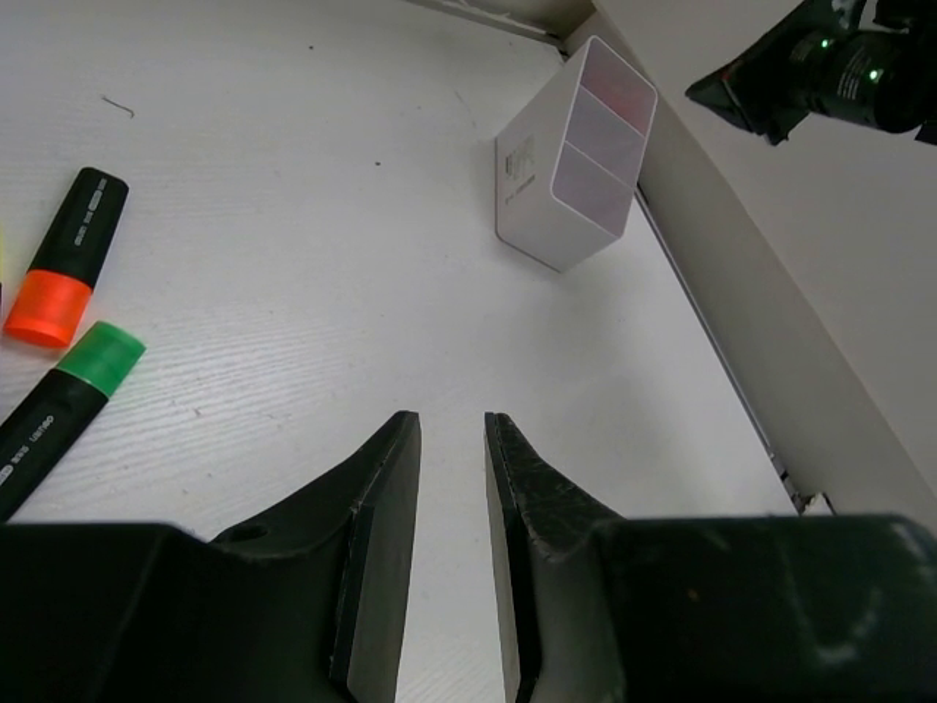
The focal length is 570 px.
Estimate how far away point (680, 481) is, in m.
0.564
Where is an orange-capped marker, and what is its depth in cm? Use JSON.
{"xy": [63, 271], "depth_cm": 27.3}
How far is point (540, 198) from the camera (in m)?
0.485
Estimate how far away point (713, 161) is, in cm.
72.6
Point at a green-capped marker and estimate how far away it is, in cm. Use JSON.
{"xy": [69, 396], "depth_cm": 25.5}
